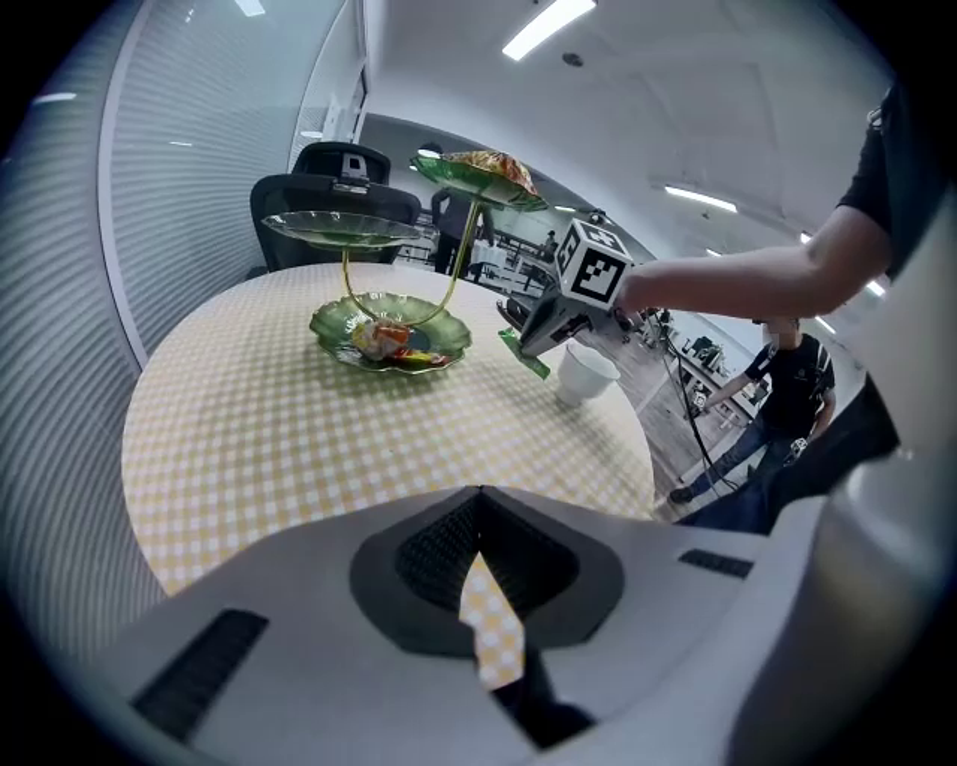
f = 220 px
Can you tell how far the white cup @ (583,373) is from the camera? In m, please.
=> 0.347 meters
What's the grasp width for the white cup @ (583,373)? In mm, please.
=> 86 millimeters
